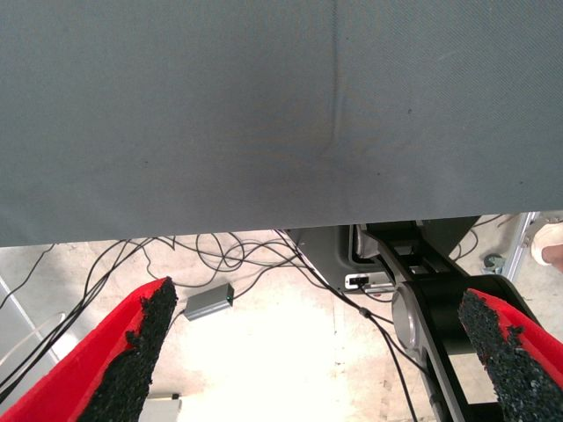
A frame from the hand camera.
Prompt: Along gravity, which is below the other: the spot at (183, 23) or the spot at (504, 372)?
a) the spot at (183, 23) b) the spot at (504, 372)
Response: a) the spot at (183, 23)

